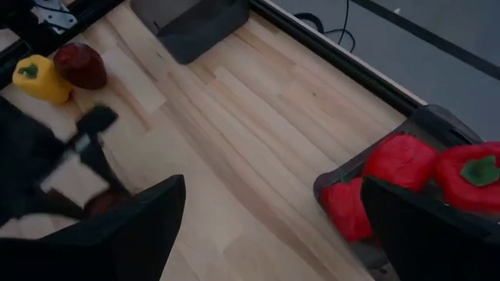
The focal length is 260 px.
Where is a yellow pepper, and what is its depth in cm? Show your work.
Position in the image: (37, 78)
Edges: (35, 98), (51, 61)
Size in pixels = √((51 - 35)² + (98 - 61)²) = 40 px
Real size ≈ 7.3 cm
Distance = focal length · real size / size in pixels = 260 · 7.3 / 40 = 47.5 cm
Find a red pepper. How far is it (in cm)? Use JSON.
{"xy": [400, 162], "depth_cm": 29.6}
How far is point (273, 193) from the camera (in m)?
0.38
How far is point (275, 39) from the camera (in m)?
0.48
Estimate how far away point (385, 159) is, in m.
0.30
